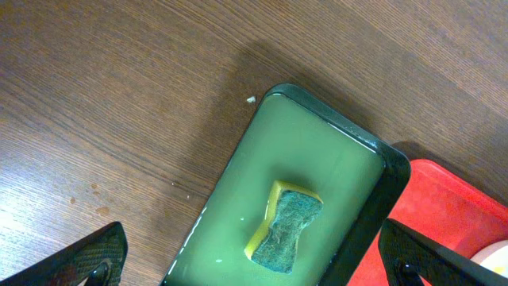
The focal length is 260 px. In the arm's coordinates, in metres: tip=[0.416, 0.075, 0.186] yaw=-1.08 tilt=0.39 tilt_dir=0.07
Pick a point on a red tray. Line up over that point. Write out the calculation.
Red tray: at (443, 207)
Where the gripper would land: (225, 155)
Gap right in the picture ≈ 0.291 m
Gap up in the picture ≈ -0.075 m
Picture right, in the arm's axes = (cos(yaw), sin(yaw)) = (cos(-1.08), sin(-1.08)) = (0.471, -0.882)
Picture up, in the arm's axes = (-sin(yaw), cos(yaw)) = (0.882, 0.471)
Move = gap right × picture right + gap up × picture up = 0.291 × (0.471, -0.882) + (-0.075) × (0.882, 0.471) = (0.071, -0.292) m
Target = tip + move = (0.416, 0.075) + (0.071, -0.292) = (0.487, -0.217) m
Length of the move = √(0.071² + (-0.292)²) = 0.301 m
Lined up to begin with (within 0.02 m)? 0.301 ≥ 0.02, so no
